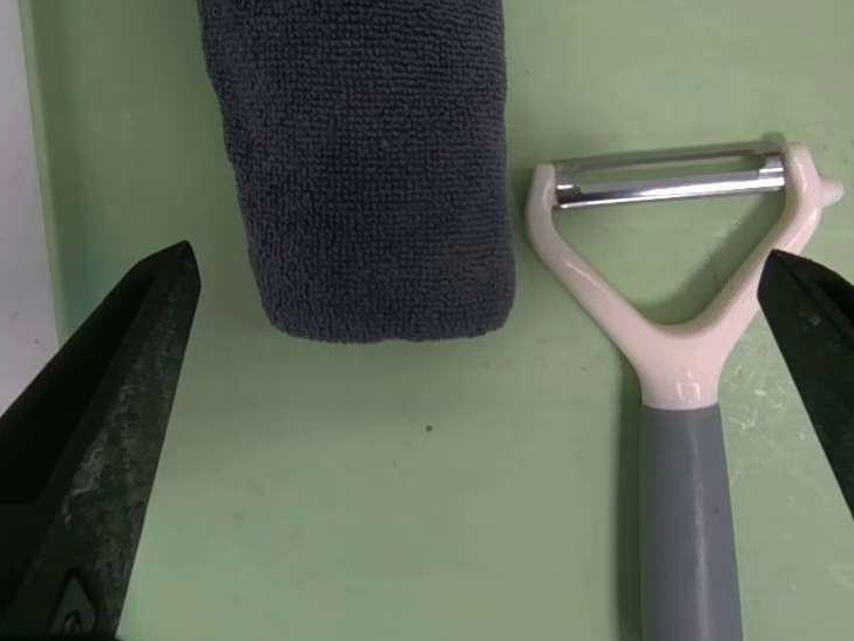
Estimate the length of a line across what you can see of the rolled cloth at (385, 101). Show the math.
True size: about 5.7 cm
Opposite edges: (219, 107), (505, 98)
Size in pixels = sqrt((505 - 219)^2 + (107 - 98)^2) = 286 px
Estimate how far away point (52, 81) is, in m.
0.19
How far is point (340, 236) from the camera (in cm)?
14.5
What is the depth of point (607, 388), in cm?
18.9
